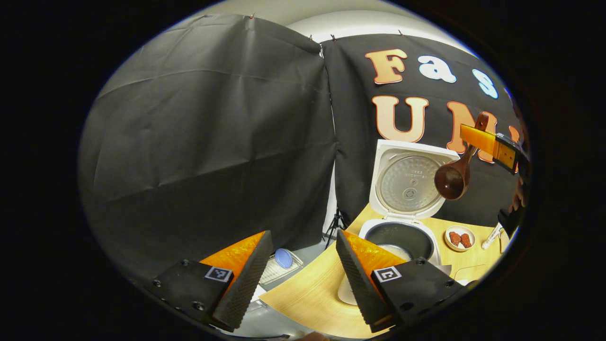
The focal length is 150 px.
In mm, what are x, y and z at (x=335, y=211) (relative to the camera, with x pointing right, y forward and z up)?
(294, 1269, -388)

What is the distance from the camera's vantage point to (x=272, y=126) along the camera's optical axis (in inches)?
23.53

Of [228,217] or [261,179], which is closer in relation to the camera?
[228,217]

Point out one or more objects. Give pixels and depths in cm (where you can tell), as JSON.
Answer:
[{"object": "brown wooden spoon", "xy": [452, 179]}, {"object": "slim bottle", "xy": [491, 237]}, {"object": "white dish", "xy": [345, 294]}, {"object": "table", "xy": [307, 293]}, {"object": "white rice cooker", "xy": [400, 227], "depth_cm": 36.1}]

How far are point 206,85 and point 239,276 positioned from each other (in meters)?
0.547

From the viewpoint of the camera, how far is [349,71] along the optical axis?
80.0 cm

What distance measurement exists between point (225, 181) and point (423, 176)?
605 mm

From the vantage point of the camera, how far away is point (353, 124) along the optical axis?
0.933 meters

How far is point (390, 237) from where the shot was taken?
1.259 feet

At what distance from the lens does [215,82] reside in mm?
354

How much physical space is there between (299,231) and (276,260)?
0.392 meters

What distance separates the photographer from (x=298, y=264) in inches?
43.90

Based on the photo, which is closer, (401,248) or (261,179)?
(401,248)

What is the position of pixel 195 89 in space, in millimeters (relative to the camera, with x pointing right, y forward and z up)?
(-333, 310, 296)

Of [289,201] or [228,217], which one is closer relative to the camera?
[228,217]

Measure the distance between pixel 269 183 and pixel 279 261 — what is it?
88.6cm

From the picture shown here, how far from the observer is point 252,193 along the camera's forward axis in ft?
1.950

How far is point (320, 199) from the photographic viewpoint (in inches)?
44.63
